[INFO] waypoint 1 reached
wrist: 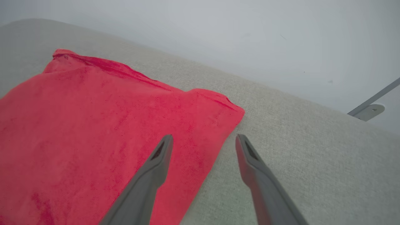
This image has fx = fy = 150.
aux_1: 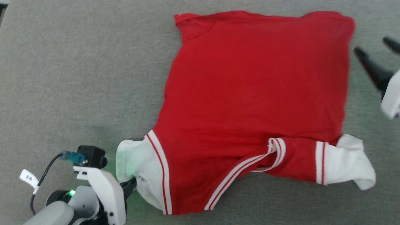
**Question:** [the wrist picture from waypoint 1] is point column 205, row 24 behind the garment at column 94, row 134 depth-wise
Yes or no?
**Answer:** yes

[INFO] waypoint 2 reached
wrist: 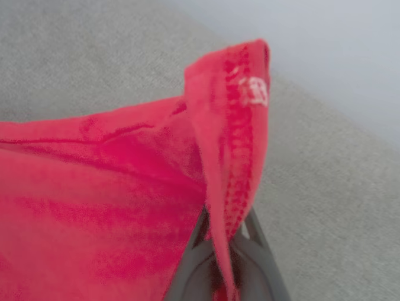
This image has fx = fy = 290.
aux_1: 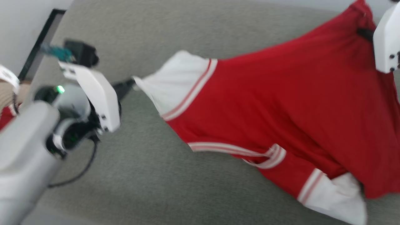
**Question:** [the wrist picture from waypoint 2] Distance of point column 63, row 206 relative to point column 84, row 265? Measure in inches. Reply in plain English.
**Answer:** Around 1.8 inches, point to point.

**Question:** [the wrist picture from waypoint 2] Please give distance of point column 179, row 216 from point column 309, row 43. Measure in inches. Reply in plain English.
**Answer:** The distance is about 11.1 inches.

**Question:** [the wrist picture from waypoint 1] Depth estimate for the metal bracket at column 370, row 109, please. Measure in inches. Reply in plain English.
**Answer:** It's 15.3 inches away.

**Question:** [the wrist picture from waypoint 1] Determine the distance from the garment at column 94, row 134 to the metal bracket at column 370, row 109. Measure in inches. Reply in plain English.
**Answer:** Close to 24.5 inches.

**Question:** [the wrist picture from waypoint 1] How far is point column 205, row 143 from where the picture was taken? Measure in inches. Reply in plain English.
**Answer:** It's 8.3 inches away.

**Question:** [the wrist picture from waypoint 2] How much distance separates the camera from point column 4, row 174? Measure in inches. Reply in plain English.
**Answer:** Its depth is about 8.8 inches.

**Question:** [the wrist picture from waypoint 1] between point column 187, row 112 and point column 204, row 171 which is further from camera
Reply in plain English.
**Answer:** The farther one is point column 187, row 112.

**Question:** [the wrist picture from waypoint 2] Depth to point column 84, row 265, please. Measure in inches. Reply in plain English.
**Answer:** About 8.0 inches.

